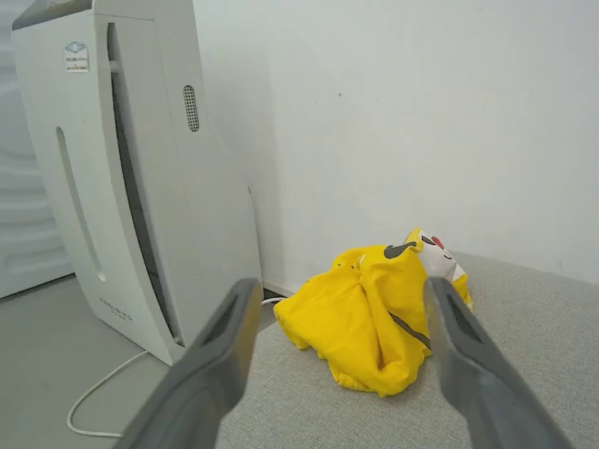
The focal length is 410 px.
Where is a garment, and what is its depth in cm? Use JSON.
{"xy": [353, 313], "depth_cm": 34.8}
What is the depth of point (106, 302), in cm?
99.4
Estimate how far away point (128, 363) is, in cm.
95.8
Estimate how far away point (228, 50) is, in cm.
97.3
